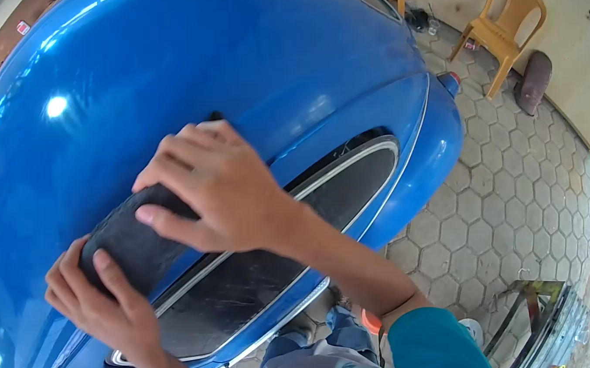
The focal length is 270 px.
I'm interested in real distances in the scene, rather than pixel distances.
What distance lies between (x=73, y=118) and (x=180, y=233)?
187mm

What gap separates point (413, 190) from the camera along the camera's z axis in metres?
0.819

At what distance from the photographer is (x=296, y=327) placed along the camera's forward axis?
4.132 feet

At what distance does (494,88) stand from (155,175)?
2131mm

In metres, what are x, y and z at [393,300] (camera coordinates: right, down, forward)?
(0.128, 0.144, 0.301)

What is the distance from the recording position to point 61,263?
157 mm

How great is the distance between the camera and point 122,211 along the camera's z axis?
0.187 metres

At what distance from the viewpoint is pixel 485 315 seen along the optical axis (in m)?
1.147

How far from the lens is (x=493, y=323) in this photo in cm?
110.9

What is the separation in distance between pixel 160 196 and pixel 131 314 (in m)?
0.110

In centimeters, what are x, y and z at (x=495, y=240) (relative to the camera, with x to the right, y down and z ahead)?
(124.9, 31.8, 128.2)

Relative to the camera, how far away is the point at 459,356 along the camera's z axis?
18.7cm

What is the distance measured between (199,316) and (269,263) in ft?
0.476

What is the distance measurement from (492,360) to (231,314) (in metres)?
1.654

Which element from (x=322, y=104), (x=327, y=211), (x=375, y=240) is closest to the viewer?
(x=322, y=104)

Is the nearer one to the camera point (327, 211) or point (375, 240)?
point (327, 211)

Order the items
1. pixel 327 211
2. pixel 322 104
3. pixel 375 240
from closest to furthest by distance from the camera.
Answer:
pixel 322 104, pixel 327 211, pixel 375 240

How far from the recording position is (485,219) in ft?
4.409

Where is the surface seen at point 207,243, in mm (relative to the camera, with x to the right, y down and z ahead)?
(-68, 46, 198)

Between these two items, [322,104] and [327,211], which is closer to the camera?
[322,104]

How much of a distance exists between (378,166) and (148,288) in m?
0.445

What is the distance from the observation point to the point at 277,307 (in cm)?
59.8
